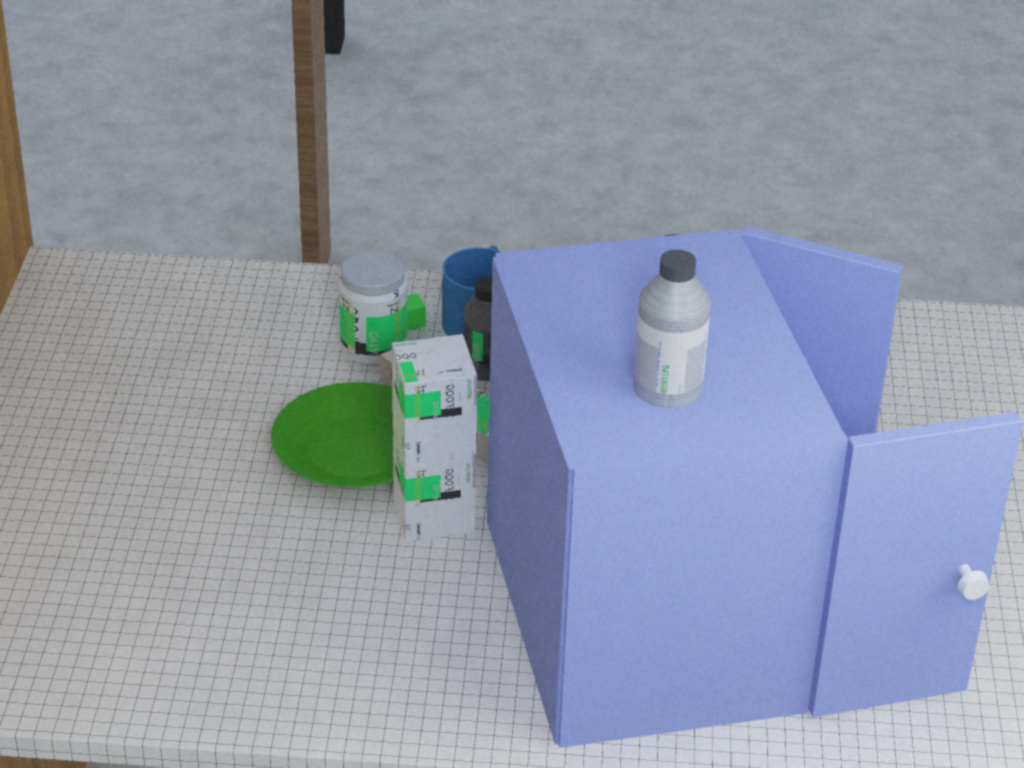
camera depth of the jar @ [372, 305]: 242 cm
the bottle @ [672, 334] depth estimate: 185 cm
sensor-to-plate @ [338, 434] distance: 237 cm
